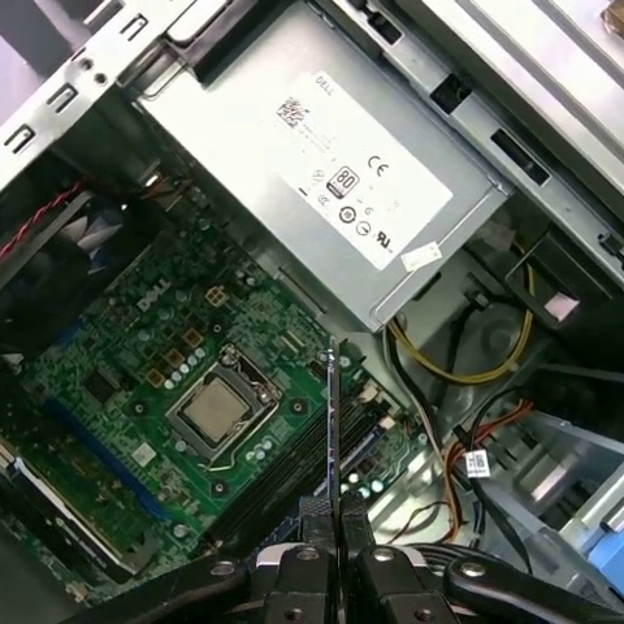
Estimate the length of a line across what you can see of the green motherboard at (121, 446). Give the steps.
Real size ≈ 24.5 cm
Opposite edges: (7, 525), (311, 316)
Size in pixels = √((311 - 7)² + (525 - 316)²) = 369 px
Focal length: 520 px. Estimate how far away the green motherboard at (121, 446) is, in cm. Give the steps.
Distance from the camera = focal length · real size / size in pixels = 520 · 24.5 / 369 = 34.5 cm
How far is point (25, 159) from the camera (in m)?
0.189
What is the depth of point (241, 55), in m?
0.206
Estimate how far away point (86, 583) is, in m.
0.337
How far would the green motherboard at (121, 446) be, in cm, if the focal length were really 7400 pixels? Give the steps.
Distance from the camera = focal length · real size / size in pixels = 7400 · 24.5 / 369 = 491.3 cm
